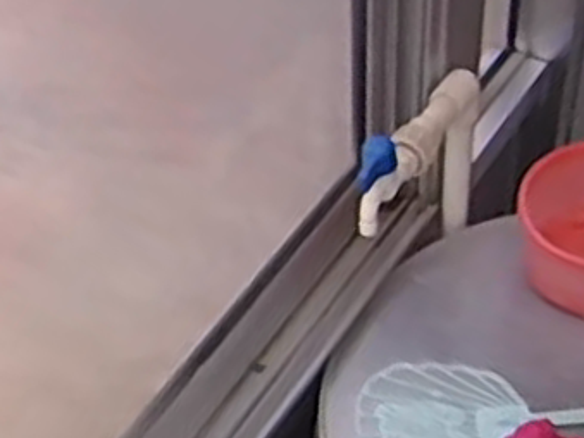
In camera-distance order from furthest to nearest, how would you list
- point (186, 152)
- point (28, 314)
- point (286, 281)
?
1. point (186, 152)
2. point (28, 314)
3. point (286, 281)

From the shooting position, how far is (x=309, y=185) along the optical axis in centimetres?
232.3

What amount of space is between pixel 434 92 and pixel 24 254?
3.749 ft

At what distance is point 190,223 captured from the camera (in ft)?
7.179

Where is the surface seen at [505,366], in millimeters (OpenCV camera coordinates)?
(197, 136, 1064)

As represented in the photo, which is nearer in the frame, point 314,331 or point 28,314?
point 314,331

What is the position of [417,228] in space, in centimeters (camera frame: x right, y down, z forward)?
(13.0, 1.0, 120.2)

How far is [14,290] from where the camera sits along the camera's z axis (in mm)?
2002

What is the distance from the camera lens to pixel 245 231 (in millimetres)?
2190

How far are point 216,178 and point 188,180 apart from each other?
0.057 meters

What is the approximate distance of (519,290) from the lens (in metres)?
1.130

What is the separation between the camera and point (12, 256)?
2.077 meters

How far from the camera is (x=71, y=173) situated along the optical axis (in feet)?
7.223

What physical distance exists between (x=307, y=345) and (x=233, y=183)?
4.090ft

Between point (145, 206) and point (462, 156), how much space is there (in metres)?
1.114

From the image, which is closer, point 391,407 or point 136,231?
point 391,407

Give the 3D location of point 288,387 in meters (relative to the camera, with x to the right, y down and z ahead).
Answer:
(-0.003, 0.155, 1.061)

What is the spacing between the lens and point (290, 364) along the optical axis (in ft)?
3.491

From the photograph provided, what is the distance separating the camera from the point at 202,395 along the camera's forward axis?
3.295ft

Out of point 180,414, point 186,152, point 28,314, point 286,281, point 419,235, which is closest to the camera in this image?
point 180,414

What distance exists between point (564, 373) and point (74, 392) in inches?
38.71

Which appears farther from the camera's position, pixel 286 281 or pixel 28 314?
pixel 28 314

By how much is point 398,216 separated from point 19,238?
3.563ft
